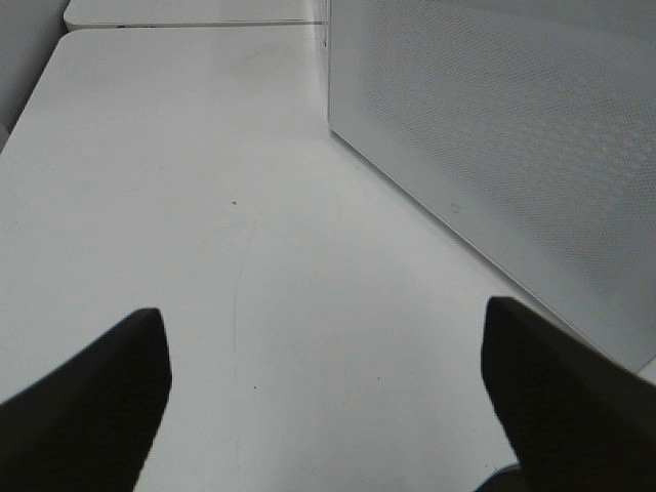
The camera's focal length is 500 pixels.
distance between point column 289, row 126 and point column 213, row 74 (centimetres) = 14.3
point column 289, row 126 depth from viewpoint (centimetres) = 56.9
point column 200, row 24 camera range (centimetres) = 71.5
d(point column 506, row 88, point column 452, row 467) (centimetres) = 24.7
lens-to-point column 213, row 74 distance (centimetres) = 63.5
